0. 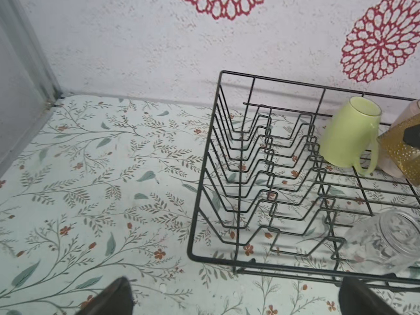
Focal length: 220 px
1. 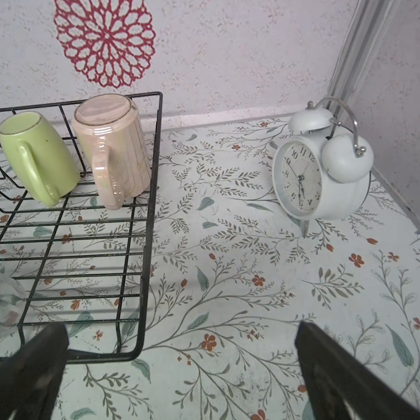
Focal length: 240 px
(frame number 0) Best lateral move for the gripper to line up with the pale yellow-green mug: right.
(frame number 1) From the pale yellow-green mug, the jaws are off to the right as seen in the photo.
